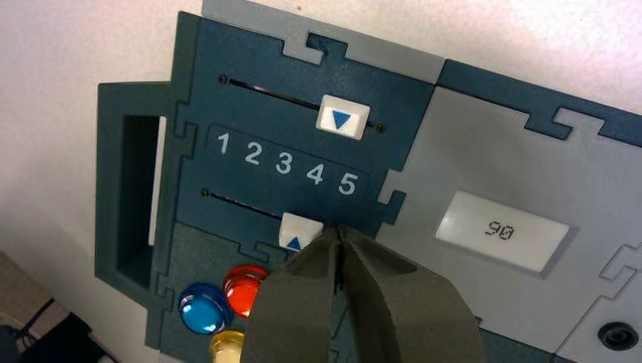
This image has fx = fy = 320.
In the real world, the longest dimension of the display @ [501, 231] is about 49 mm.
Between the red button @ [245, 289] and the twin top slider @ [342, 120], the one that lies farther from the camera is the red button.
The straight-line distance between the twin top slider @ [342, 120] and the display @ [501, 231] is 86 mm.
